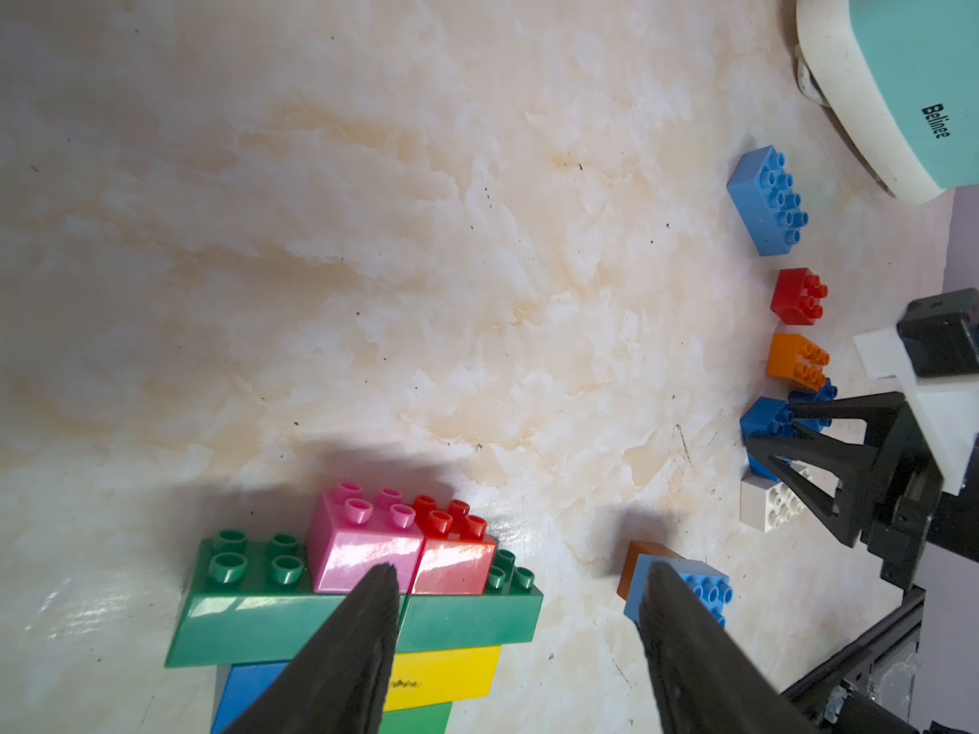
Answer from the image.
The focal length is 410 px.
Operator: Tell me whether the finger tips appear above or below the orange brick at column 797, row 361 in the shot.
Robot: below
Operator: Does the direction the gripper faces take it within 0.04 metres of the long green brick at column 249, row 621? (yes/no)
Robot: no
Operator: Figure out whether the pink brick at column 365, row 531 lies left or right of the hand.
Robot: left
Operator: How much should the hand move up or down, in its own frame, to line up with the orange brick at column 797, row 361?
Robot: down: 0.056 metres
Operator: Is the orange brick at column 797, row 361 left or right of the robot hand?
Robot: right
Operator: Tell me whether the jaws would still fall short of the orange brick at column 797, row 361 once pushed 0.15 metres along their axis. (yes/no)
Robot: yes
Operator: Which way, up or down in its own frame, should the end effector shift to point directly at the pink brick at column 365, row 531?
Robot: down
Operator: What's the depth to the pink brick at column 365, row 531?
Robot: 0.134 metres
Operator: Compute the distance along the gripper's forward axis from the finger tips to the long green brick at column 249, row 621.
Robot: 0.011 metres
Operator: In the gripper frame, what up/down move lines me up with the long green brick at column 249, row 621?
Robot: down: 0.029 metres
